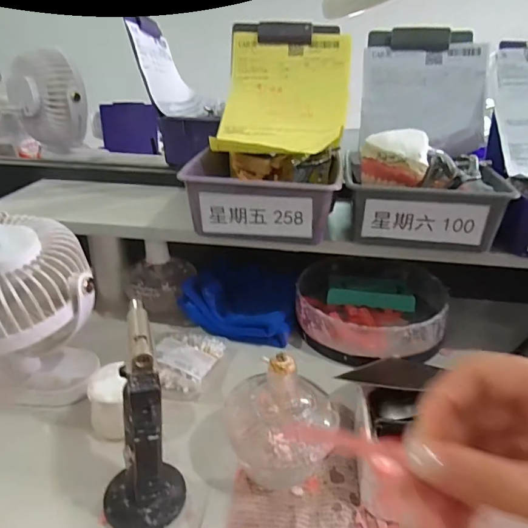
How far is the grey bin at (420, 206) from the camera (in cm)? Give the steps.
Opposite edges: (343, 176), (518, 195)
Physical span ~ 18.2 cm
Span in the image = sqrt((518 - 343)**2 + (195 - 176)**2) = 176 px
Focal length ~ 440 px
Depth = focal length * physical span / span in the image = 440 * 18.2 / 176 = 45.5 cm
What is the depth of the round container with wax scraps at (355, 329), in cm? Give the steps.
Opposite edges: (295, 309), (449, 309)
Physical span ~ 19.5 cm
Span in the image = 449 - 295 = 154 px
Depth = focal length * physical span / span in the image = 440 * 19.5 / 154 = 55.7 cm
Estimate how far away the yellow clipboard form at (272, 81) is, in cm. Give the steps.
Opposite edges: (211, 149), (350, 37)
Physical span ~ 21.3 cm
Span in the image = sqrt((350 - 211)**2 + (149 - 37)**2) = 179 px
Depth = focal length * physical span / span in the image = 440 * 21.3 / 179 = 52.4 cm
